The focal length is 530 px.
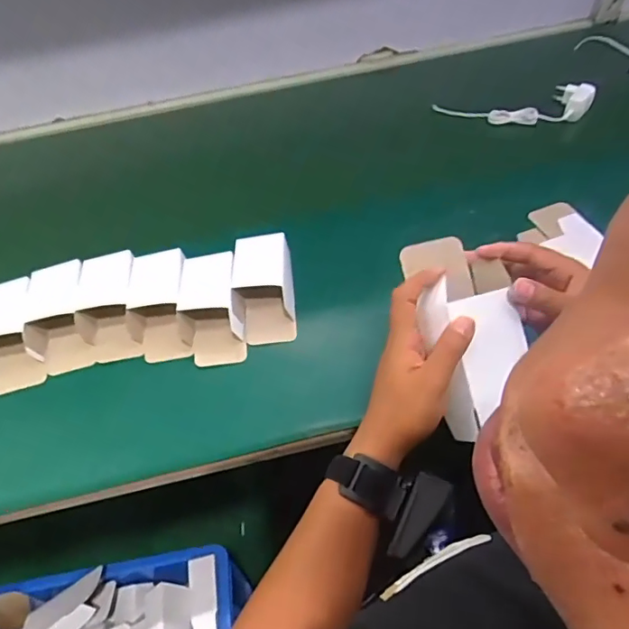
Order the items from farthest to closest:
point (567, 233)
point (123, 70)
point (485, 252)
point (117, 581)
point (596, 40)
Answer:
point (123, 70)
point (596, 40)
point (117, 581)
point (567, 233)
point (485, 252)

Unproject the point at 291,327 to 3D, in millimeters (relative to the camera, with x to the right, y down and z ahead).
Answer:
(-29, 16, 662)

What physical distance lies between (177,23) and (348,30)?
0.362 metres

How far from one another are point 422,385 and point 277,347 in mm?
275

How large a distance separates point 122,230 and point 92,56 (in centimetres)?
48.2

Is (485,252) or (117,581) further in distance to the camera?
(117,581)

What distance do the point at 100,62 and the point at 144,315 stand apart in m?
0.812

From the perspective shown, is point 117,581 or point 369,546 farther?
point 117,581

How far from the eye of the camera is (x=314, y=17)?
43.52 inches

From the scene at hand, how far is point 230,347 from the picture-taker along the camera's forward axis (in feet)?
2.134

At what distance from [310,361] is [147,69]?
89.8cm

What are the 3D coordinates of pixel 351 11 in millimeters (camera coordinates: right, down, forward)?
(76, -623, 1091)

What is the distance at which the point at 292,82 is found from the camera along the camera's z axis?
110.2 cm

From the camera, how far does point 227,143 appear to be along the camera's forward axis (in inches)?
48.36

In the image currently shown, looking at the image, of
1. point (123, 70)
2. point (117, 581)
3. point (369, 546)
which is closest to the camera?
point (369, 546)

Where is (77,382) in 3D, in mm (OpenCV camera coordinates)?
(-293, 84, 656)

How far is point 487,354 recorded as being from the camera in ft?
1.403

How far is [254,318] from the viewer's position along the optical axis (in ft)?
2.236

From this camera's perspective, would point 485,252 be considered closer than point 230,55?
Yes

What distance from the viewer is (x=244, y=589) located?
1.019 m

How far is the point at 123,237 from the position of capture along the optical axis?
60.81 inches

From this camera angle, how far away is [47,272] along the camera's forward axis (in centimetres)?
70.8

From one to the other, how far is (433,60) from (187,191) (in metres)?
0.687
